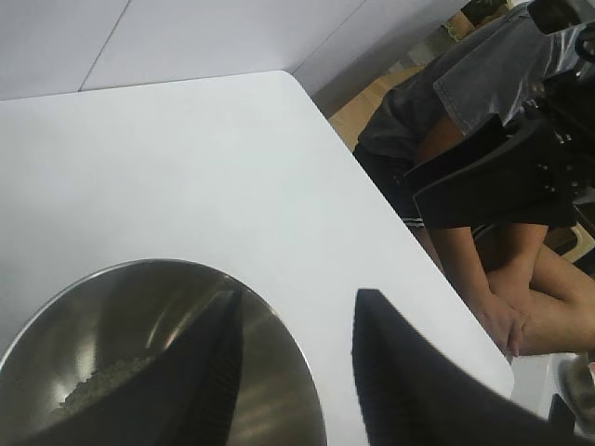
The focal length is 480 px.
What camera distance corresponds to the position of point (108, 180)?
476mm

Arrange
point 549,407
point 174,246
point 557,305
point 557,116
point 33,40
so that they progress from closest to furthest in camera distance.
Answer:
1. point 557,116
2. point 33,40
3. point 174,246
4. point 557,305
5. point 549,407

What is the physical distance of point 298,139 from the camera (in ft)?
2.365

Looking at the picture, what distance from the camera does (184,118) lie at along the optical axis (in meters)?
0.584

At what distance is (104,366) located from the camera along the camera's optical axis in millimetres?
342

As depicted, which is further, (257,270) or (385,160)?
(385,160)

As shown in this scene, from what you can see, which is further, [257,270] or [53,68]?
[257,270]

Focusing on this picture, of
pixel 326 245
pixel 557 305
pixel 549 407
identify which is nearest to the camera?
pixel 326 245

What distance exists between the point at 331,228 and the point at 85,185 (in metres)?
0.318

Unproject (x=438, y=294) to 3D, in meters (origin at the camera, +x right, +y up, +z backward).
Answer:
(0.207, -0.133, -0.735)

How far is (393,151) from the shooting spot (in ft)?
3.912

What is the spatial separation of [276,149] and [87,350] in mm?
404

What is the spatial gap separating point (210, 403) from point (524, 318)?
942 millimetres

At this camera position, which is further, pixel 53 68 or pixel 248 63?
pixel 248 63

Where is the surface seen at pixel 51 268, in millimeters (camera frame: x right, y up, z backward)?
(-209, -51, -396)

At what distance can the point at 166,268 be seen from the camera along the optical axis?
1.152ft

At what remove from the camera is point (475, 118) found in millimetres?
912

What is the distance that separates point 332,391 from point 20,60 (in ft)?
1.423

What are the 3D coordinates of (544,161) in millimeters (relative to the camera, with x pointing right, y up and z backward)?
(116, 22, -232)

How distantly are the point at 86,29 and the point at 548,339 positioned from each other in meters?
0.940

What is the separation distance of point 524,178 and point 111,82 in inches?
17.66

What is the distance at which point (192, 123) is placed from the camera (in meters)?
0.591

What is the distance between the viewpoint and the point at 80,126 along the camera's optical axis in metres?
0.485
